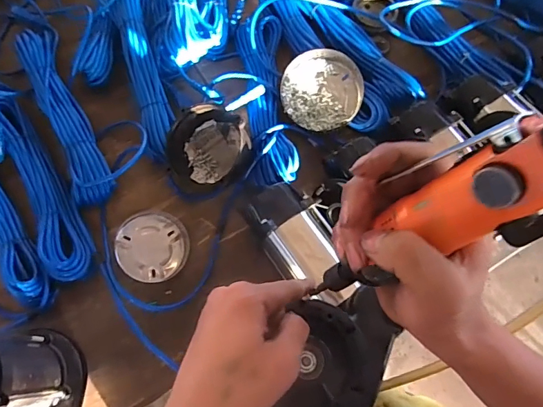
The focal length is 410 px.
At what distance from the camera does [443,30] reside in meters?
0.790

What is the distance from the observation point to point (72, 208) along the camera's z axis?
633 millimetres

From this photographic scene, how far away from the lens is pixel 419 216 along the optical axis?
21.8 cm

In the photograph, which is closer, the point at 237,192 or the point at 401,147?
the point at 401,147

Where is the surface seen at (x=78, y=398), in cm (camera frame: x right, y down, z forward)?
(-24.9, 25.1, 51.7)

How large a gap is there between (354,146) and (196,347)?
44.3 centimetres

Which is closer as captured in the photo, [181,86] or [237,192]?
[237,192]

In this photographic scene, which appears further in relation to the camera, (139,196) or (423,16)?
(423,16)

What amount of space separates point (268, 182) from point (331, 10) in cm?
38.0

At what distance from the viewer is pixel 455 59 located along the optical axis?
770 millimetres

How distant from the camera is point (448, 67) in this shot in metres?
0.760

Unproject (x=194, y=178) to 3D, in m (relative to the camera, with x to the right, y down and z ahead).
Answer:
(-0.122, -0.040, 0.638)

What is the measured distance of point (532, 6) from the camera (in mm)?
828

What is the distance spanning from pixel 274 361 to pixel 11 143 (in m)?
0.613

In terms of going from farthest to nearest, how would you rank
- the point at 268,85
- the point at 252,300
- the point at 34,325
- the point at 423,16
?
the point at 423,16 > the point at 268,85 > the point at 34,325 > the point at 252,300

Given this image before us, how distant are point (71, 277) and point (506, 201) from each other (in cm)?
57.1

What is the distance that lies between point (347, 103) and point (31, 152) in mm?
537

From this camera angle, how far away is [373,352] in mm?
377

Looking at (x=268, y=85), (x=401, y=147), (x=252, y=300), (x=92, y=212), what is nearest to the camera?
(x=401, y=147)

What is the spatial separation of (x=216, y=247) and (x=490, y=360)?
18.32 inches

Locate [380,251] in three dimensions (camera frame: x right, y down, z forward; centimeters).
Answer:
(5.8, 2.6, 22.0)

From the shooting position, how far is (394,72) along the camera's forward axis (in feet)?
2.431

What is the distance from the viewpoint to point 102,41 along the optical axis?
2.421ft
